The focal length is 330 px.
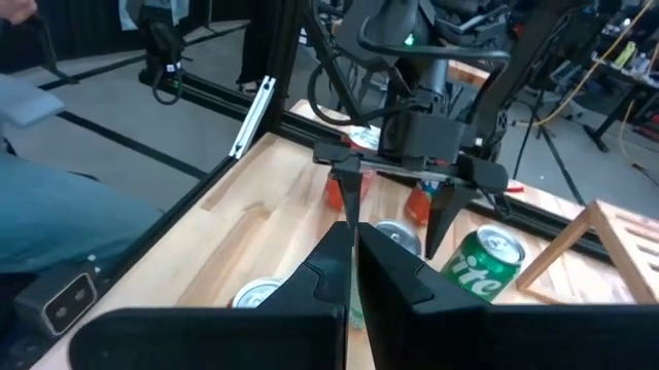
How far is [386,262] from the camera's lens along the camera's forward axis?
0.08 m

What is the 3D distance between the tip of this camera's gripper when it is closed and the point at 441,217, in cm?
23.7

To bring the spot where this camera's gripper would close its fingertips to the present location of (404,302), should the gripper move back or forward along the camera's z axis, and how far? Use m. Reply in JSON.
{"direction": "back", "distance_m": 0.048}

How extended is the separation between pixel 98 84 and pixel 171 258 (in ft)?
7.62

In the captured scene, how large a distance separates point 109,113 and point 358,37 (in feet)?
7.10

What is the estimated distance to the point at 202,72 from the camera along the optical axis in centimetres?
266.6

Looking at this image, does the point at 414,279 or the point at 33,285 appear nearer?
the point at 414,279

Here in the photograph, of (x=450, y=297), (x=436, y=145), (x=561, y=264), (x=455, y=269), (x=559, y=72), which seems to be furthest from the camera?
(x=559, y=72)

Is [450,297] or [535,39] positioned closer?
[450,297]

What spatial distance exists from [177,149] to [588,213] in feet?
6.16

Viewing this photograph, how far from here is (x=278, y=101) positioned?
60.4 centimetres

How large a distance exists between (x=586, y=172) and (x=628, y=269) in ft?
11.42

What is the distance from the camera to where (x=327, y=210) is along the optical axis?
0.52m

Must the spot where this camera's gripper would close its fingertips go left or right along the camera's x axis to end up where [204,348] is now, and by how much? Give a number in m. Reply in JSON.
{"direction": "left", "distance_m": 0.023}

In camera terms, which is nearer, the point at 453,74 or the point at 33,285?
the point at 33,285

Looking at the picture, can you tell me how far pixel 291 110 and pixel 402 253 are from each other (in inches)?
26.84

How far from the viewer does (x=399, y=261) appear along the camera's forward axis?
0.08m

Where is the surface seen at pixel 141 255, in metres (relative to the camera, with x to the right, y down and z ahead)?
(-0.208, 0.082, 0.373)

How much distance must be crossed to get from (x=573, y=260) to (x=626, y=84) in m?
4.63

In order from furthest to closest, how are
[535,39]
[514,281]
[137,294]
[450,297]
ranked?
[514,281] > [535,39] > [137,294] > [450,297]

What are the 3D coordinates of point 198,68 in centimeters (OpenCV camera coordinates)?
(-105.1, -93.0, 271.6)

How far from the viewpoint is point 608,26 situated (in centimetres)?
323.3

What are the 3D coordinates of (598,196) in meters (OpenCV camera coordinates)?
(2.246, 0.121, 2.736)

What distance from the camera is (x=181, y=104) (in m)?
2.24

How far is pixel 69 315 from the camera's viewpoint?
0.29 metres

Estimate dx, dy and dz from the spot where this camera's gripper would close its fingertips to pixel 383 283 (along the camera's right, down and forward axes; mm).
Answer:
(2, 3, -36)

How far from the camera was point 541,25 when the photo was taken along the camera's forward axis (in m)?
0.44
